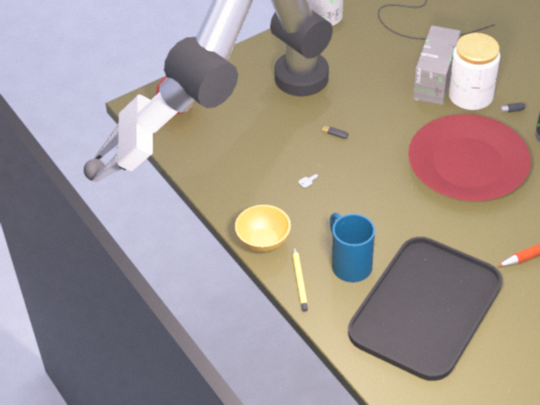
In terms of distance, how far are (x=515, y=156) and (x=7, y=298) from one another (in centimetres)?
137.6

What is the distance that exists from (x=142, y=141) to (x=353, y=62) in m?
0.60

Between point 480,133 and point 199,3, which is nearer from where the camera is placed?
point 480,133

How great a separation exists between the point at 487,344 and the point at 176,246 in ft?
4.15

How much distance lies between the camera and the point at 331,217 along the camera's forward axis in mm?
1950

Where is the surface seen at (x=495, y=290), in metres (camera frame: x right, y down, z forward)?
(0.375, 0.147, 1.903)

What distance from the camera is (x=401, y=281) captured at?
1936mm

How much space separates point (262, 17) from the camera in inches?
141.04

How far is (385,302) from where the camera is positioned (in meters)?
1.91

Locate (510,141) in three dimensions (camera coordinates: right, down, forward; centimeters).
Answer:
(44.9, -11.4, 213.8)

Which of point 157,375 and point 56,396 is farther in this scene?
point 56,396

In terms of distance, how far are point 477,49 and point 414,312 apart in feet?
1.81

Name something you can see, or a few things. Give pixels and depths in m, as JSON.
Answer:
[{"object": "mug", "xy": [349, 256], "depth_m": 1.889}, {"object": "plug", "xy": [513, 107], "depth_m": 2.199}]

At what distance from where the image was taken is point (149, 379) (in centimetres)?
177.0

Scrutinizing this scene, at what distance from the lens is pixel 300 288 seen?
1921 millimetres

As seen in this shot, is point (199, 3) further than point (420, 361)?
Yes

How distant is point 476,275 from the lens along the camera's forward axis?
194.0cm

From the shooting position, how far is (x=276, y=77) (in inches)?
88.92
